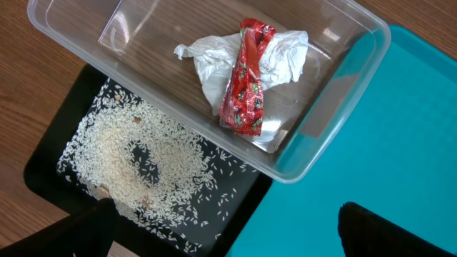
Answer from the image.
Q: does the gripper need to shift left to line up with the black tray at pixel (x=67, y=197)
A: yes
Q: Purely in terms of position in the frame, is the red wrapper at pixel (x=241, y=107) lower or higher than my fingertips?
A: The red wrapper at pixel (x=241, y=107) is higher in the frame.
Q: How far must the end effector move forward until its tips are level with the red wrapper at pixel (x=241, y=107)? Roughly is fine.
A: The approach-axis offset between the TCP and the red wrapper at pixel (x=241, y=107) is 7 inches.
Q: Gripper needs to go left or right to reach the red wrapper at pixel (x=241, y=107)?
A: The lateral correction needed for the red wrapper at pixel (x=241, y=107) is to the right.
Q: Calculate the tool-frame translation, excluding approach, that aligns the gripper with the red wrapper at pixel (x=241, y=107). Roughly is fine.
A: To line the gripper up with the red wrapper at pixel (x=241, y=107) in its own frame, it should move 1 inch to the right and 1 inch down.
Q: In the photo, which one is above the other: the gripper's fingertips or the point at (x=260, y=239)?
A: The gripper's fingertips appear above the point at (x=260, y=239) in the photo.
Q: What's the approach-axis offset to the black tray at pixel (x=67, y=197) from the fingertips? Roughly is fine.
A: Looking down the gripper's axis, the fingertips are behind the black tray at pixel (x=67, y=197) by 7 inches.
